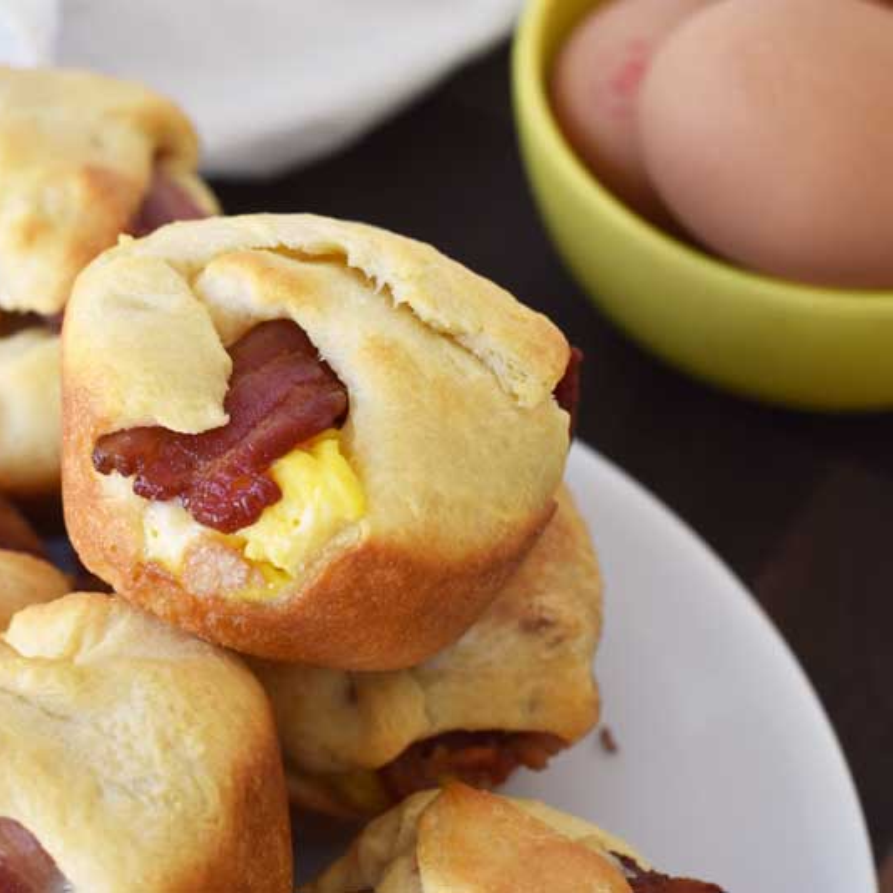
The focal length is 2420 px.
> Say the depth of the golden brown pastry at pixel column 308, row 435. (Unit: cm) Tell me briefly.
Its depth is about 33.0 cm.
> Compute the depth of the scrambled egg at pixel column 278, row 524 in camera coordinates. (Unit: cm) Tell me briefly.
32.7 cm or so.
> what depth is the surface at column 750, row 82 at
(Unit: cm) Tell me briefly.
It's roughly 45.7 cm from the lens.
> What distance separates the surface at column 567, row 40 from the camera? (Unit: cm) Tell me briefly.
The depth is 51.9 cm.
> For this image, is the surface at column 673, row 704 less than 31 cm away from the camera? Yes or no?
No
